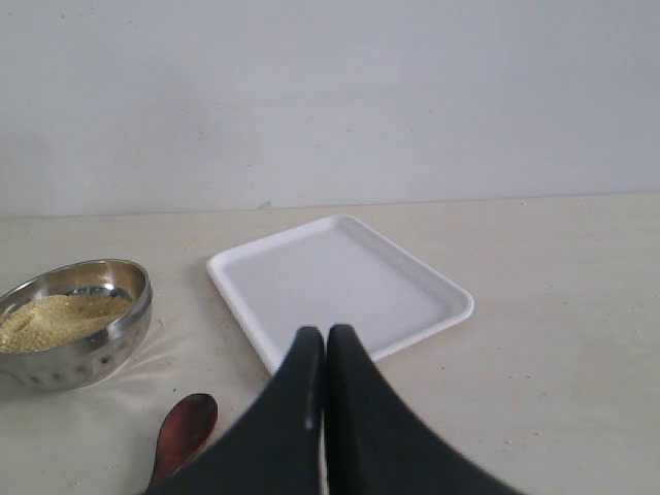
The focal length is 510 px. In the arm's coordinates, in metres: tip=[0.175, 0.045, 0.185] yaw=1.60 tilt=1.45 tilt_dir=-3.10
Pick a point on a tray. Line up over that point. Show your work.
Tray: pixel (340, 285)
Spot straight below the gripper: below the image
Error right in the image ≈ -0.011 m
Error up in the image ≈ 0.348 m
Image right, in the arm's axes = (cos(yaw), sin(yaw)) = (cos(1.60), sin(1.60)) = (-0.029, 1.000)
Image up, in the arm's axes = (-sin(yaw), cos(yaw)) = (-1.000, -0.029)
Move = error right × image right + error up × image up = -0.011 × (-0.029, 1.000) + 0.348 × (-1.000, -0.029) = (-0.348, -0.021) m
Target = tip + move = (0.175, 0.045) + (-0.348, -0.021) = (-0.173, 0.024) m
Distance to move = √((-0.348)² + (-0.021)²) = 0.349 m
Lined up before moving (within 0.02 m)? 0.349 ≥ 0.02, so no
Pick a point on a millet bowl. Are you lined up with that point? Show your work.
Millet bowl: pixel (77, 320)
Spot straight below the gripper: below the image
Error right in the image ≈ -0.240 m
Error up in the image ≈ 0.271 m
Image right, in the arm's axes = (cos(yaw), sin(yaw)) = (cos(1.60), sin(1.60)) = (-0.029, 1.000)
Image up, in the arm's axes = (-sin(yaw), cos(yaw)) = (-1.000, -0.029)
Move = error right × image right + error up × image up = -0.240 × (-0.029, 1.000) + 0.271 × (-1.000, -0.029) = (-0.264, -0.248) m
Target = tip + move = (0.175, 0.045) + (-0.264, -0.248) = (-0.089, -0.203) m
Distance to move = √((-0.264)² + (-0.248)²) = 0.362 m
Lined up (within 0.02 m)? 0.362 ≥ 0.02, so no
